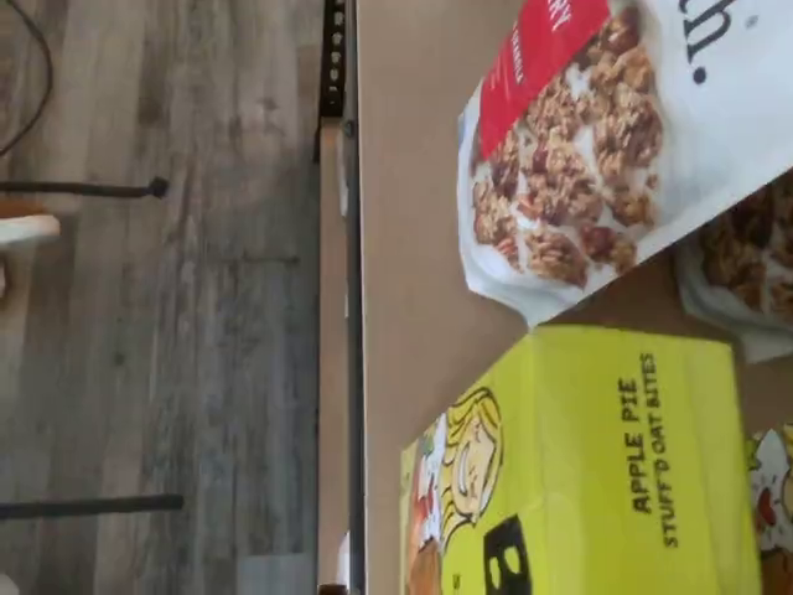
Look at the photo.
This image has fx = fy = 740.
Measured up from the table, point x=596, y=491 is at 0.153 metres.
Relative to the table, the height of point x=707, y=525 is 0.153 metres.
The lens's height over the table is 0.302 metres.
